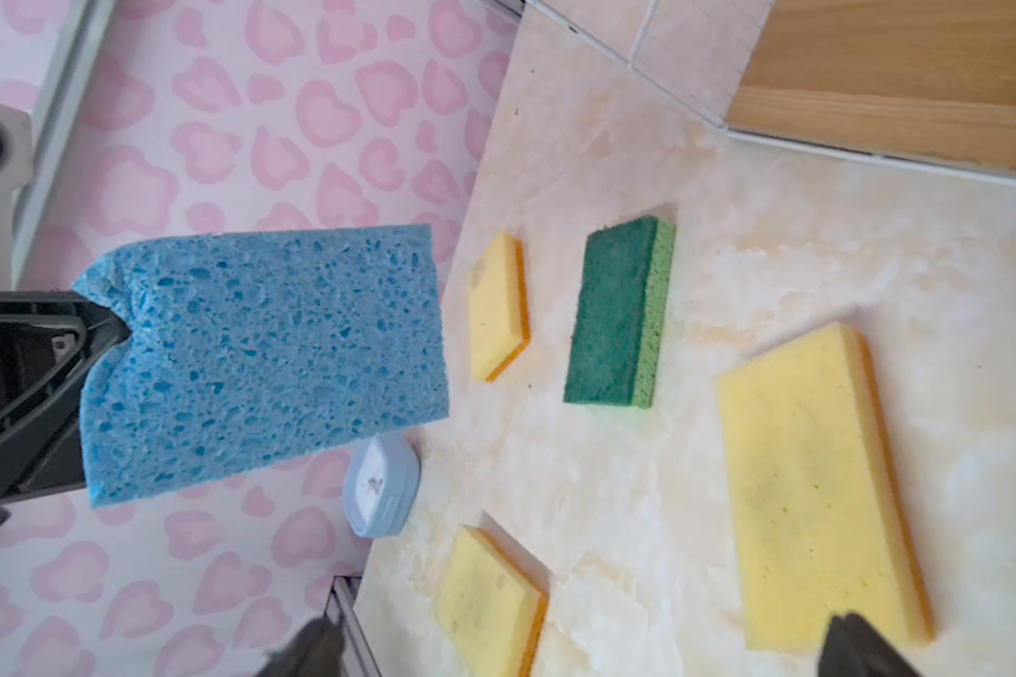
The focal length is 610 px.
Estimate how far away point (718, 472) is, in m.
0.318
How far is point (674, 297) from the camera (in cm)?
38.2
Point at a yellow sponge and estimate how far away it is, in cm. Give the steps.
Position in the image: (824, 552)
Endpoints: (731, 501), (892, 483)
Apparent size = √((892 - 731)² + (501 - 483)²) = 162 px
Real size ≈ 6.9 cm
Distance = focal length · real size / apparent size = 610 · 6.9 / 162 = 26.0 cm
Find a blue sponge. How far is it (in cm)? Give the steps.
Position in the image: (282, 354)
Endpoints: (245, 234), (270, 462)
Apparent size = √((270 - 245)² + (462 - 234)²) = 229 px
Real size ≈ 7.4 cm
Distance = focal length · real size / apparent size = 610 · 7.4 / 229 = 19.7 cm
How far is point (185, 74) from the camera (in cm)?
64.8
